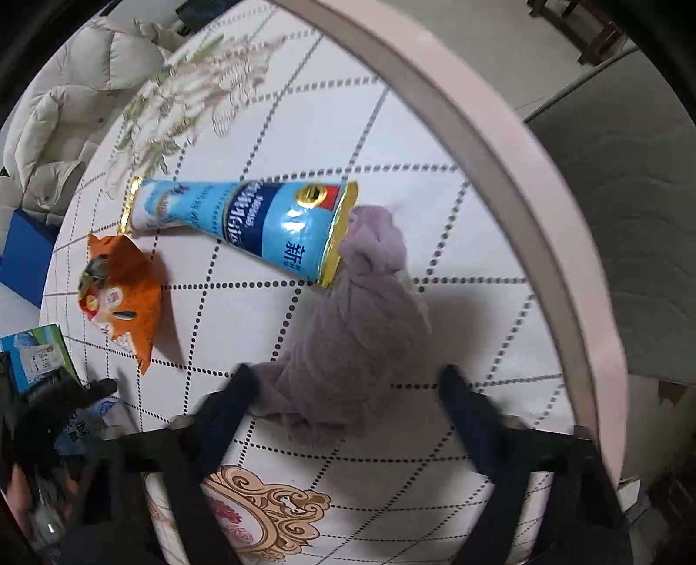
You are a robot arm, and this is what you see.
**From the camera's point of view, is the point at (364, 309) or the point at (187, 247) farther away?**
Looks like the point at (187, 247).

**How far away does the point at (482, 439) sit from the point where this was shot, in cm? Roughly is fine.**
7 cm from the camera.

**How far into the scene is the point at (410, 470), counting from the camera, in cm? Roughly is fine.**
Maybe 15 cm.

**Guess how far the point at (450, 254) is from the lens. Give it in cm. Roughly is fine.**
That's 13 cm.

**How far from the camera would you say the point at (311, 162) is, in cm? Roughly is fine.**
It's about 13 cm away.

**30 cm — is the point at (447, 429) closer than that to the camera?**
Yes

